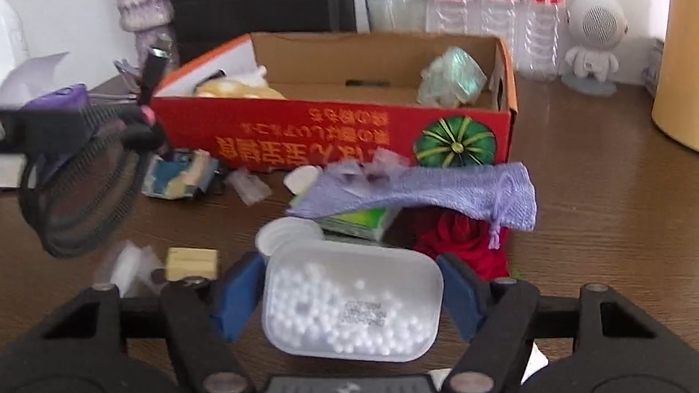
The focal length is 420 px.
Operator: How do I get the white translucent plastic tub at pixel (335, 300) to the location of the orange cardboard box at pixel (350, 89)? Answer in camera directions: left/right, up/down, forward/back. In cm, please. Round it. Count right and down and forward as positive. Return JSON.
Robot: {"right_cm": 0, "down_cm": -13, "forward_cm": 38}
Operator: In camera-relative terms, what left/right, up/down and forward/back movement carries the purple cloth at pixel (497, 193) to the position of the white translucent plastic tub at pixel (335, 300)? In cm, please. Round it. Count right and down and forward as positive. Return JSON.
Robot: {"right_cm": -8, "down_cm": 2, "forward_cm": -10}
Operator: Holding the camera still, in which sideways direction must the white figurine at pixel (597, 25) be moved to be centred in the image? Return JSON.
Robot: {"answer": "left"}
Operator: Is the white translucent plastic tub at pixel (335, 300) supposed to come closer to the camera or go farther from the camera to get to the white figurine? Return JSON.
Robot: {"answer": "farther"}
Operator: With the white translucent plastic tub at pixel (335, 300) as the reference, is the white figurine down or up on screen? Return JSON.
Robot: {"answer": "up"}
